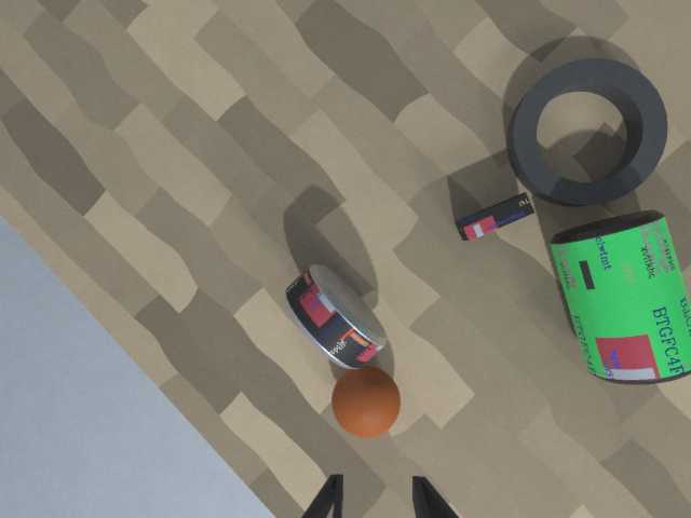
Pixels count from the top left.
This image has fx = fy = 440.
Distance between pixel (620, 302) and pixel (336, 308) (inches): 7.5 inches
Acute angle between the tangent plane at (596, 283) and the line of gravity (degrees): 47 degrees
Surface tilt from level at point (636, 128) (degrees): 90 degrees
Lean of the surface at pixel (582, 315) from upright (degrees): 18 degrees
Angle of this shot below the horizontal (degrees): 82 degrees
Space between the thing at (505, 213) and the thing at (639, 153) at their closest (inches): 0.5 inches
